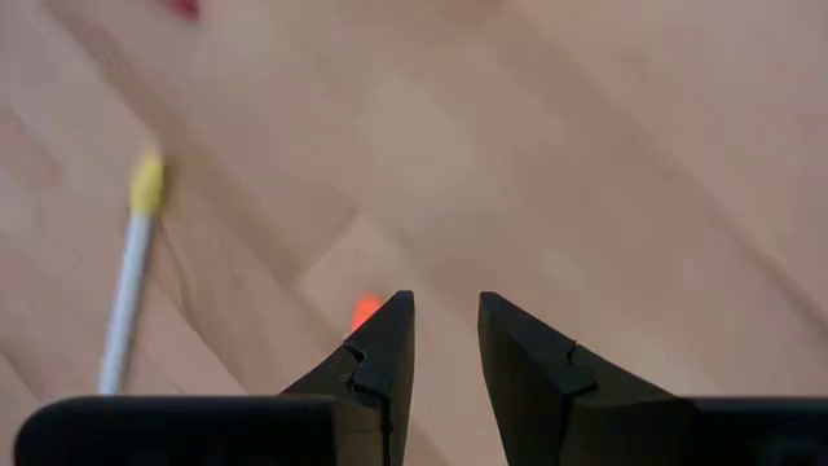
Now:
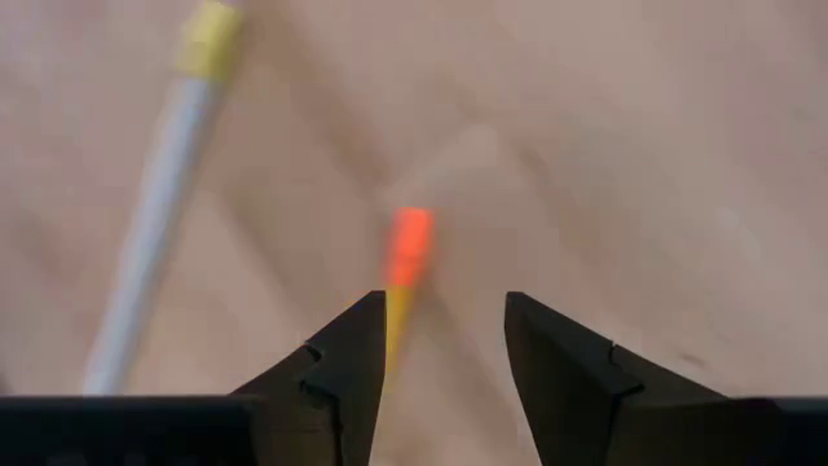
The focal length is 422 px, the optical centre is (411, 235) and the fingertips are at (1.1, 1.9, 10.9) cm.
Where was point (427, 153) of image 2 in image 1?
[324, 243]
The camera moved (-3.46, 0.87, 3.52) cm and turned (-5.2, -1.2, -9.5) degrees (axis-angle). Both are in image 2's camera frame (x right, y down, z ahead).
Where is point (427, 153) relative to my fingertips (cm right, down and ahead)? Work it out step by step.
In image 1: (324, 243)
Lens distortion: small
Corrected for the turn = (324, 243) rotated by (5.2, 1.2, 9.5) degrees = (336, 191)
Shift in x = 336 − 427 = -91 px
Pixels from centre = 336 − 411 = -75 px
Depth = (focal length × move right − pixels from centre × move ahead) ÷ shift = (422 × (-3.46) − (-75) × 3.52) ÷ (-91) = (-1460.12 − (-264)) ÷ (-91) = -1196.12 ÷ (-91) = 13.1 cm
Right of the camera = (x − centre x) × depth ÷ focal length = (427 − 411) × 13.1 ÷ 422 = 0.5 cm
Down from the camera = (y − centre y) × depth ÷ focal length = (153 − 235) × 13.1 ÷ 422 = -2.5 cm
Offset = (right, down, depth) − fingertips = (0.5, -2.5, 13.1) − (1.1, 1.9, 10.9) = (-0.6, -4.4, 2.2) cm
Is that point where the fingertips would close? no
